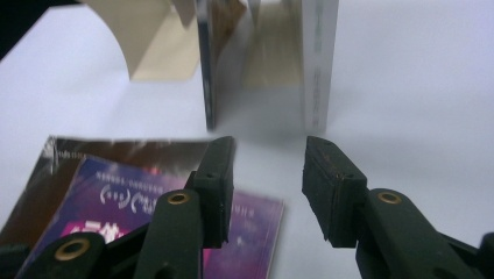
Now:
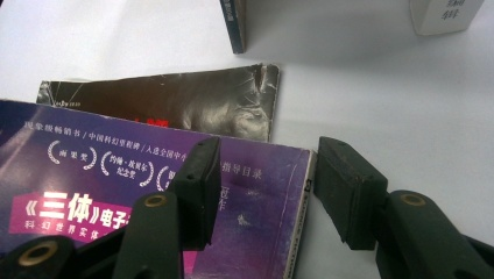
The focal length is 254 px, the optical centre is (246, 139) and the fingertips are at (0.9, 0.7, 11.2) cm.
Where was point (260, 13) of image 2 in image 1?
[226, 105]
